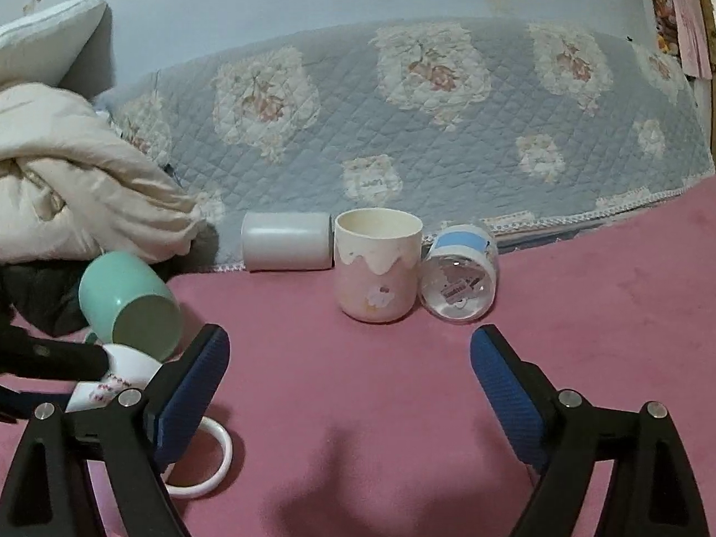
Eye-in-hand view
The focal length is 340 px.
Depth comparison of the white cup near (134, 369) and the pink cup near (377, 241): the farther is the pink cup.
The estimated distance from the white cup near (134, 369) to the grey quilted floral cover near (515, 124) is 59.0 cm.
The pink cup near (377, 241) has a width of 7.5 cm.
